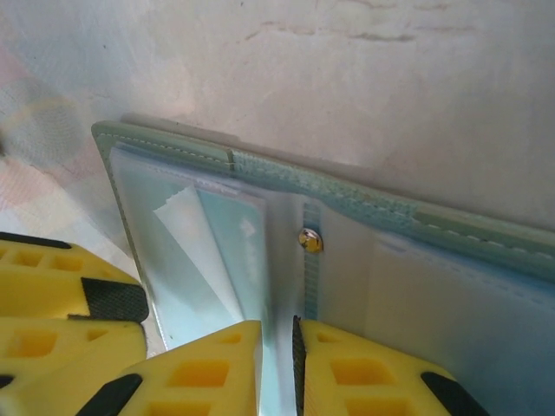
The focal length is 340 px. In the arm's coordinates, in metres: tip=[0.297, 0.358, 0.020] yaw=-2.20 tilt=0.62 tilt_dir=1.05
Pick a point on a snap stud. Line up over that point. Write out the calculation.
Snap stud: pixel (306, 240)
Spot straight below the gripper: (280, 335)
Offset right in the picture ≈ 0.006 m
Offset up in the picture ≈ 0.033 m
Picture right, in the arm's axes = (cos(yaw), sin(yaw)) = (cos(-2.20), sin(-2.20)) = (-0.589, -0.808)
Picture up, in the arm's axes = (-sin(yaw), cos(yaw)) = (0.808, -0.589)
Move = offset right · picture right + offset up · picture up = 0.006 · (-0.589, -0.808) + 0.033 · (0.808, -0.589) = (0.023, -0.024) m
Goal = tip + move = (0.297, 0.358) + (0.023, -0.024) = (0.320, 0.334) m
Length of the move = √(0.023² + (-0.024)²) = 0.033 m
Already lined up (within 0.02 m)? 0.033 ≥ 0.02, so no
